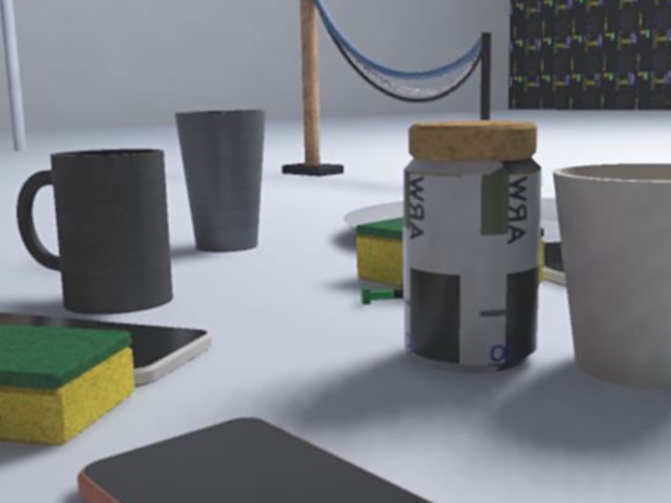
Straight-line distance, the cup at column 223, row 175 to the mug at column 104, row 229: nineteen centimetres.
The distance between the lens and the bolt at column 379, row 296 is fifty centimetres.
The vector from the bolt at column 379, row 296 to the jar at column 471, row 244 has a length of fifteen centimetres.
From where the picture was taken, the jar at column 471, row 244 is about thirty-six centimetres away.
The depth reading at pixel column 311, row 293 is fifty-three centimetres.
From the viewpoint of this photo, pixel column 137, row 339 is forty-one centimetres away.
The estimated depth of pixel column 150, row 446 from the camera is twenty-eight centimetres.
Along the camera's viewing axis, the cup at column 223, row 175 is sixty-six centimetres out.
